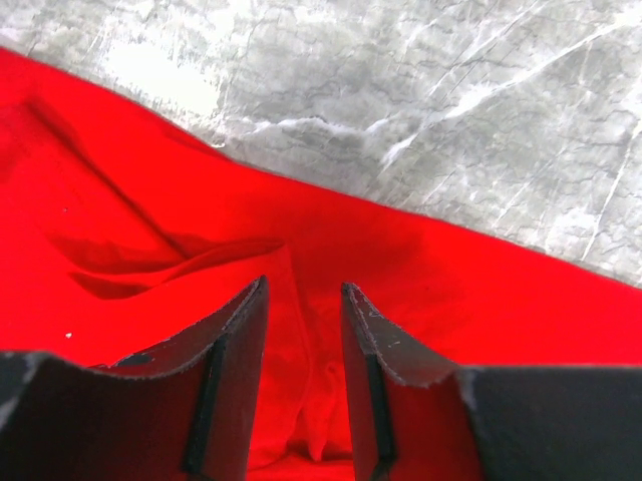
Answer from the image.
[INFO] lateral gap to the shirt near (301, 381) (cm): 0.4 to the left
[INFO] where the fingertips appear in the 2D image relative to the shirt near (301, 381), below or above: above
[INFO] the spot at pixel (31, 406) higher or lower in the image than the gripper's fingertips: lower
